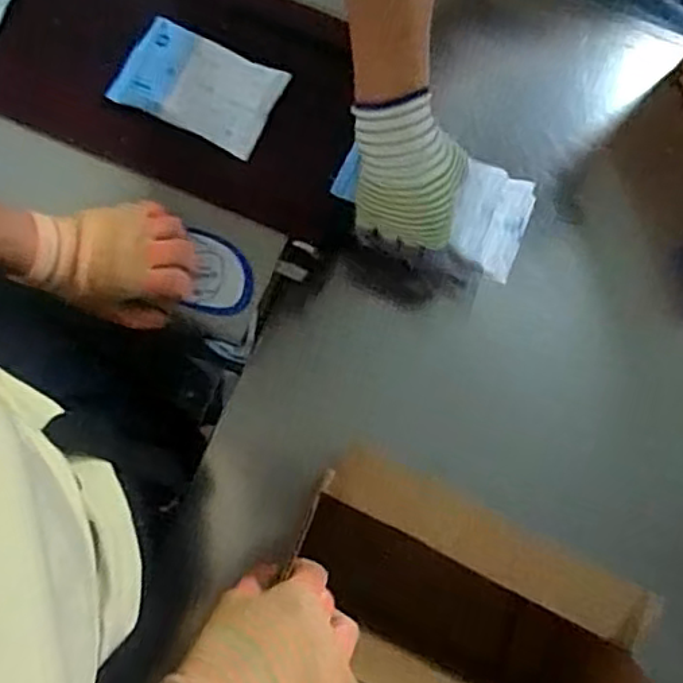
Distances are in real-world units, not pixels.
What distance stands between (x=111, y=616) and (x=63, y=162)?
0.388 m

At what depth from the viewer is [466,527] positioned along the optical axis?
0.555 metres

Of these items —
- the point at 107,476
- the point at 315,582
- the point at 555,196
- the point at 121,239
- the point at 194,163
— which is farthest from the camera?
the point at 555,196

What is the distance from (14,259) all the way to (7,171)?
0.142m

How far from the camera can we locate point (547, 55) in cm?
81.0

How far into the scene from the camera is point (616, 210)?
0.803 m

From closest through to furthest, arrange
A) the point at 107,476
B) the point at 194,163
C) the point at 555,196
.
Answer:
the point at 107,476
the point at 194,163
the point at 555,196

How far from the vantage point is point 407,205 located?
599 mm

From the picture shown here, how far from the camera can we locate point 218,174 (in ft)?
2.363

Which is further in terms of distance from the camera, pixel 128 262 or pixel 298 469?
pixel 298 469

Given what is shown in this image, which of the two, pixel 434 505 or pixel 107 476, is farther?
pixel 434 505

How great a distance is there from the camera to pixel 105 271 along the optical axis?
592 millimetres

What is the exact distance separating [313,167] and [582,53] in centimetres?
31.0

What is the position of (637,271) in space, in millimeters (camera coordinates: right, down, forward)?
(293, -70, 788)

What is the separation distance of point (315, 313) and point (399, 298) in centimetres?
8.5

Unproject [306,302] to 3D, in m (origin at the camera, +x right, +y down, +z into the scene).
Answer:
(-0.036, -0.040, 0.776)

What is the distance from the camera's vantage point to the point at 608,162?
809 mm

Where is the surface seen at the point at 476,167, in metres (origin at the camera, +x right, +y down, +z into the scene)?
(0.114, -0.149, 0.668)

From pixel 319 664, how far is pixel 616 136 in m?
0.598

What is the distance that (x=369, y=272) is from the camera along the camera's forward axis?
0.766m

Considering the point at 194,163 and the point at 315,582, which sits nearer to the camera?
the point at 315,582

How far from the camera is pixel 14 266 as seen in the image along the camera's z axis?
0.547 m

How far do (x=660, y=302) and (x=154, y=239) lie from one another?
19.73 inches
